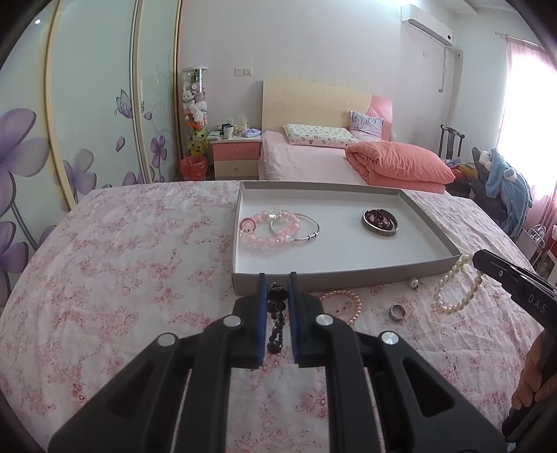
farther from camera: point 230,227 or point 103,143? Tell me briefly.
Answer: Point 103,143 lies farther out.
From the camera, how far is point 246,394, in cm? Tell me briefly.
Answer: Looks like 13.4 centimeters.
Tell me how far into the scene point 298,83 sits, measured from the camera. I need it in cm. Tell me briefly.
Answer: 178.4 centimeters or so.
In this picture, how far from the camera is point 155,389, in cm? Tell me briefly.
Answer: Looks like 3.9 centimeters.
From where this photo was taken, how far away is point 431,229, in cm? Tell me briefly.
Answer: 30.5 centimeters.
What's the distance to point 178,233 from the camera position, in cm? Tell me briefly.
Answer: 29.1 centimeters from the camera.
